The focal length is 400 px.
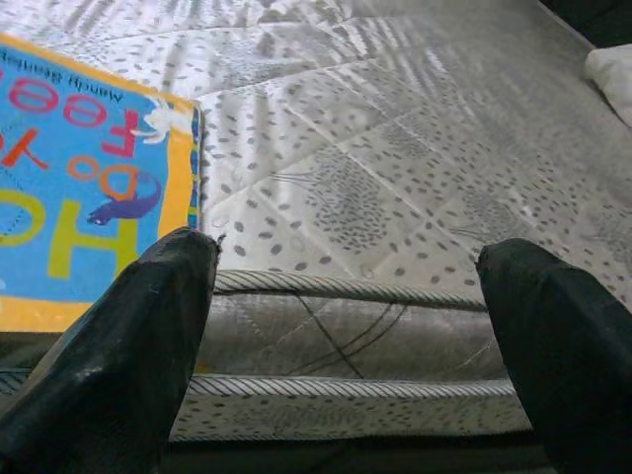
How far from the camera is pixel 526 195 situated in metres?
0.403

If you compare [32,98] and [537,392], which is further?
[32,98]

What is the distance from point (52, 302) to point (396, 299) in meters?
0.185

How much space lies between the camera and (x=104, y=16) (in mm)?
358

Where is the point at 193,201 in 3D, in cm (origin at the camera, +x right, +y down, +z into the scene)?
(-7.7, -2.0, 24.9)

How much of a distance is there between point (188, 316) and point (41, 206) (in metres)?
0.167

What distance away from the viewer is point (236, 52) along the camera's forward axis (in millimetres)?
393

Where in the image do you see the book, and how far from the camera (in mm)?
[79,217], 208 mm

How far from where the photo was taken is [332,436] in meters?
0.369

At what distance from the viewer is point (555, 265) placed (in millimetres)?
77

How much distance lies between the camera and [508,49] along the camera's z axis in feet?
2.588

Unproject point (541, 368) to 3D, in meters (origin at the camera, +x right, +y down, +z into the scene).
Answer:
(0.043, 0.026, 0.076)

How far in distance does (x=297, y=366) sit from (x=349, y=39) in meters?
0.435

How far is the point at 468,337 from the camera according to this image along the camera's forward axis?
27.0 cm

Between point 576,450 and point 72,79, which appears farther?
point 72,79

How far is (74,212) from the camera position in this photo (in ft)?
0.682

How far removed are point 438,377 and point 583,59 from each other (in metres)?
1.056

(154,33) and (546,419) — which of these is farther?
(154,33)
